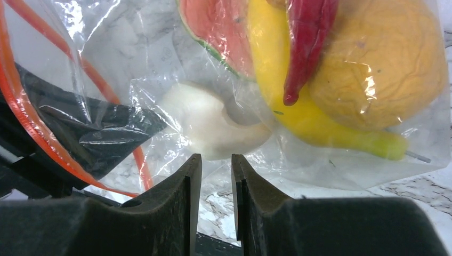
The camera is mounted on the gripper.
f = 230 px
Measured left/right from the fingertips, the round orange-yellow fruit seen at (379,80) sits 0.070 metres right.
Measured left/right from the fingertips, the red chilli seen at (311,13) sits 0.041 metres right.
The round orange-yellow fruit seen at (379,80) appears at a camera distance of 0.095 metres.
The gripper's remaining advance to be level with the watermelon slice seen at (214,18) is 0.070 metres.
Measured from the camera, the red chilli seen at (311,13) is 0.093 metres away.
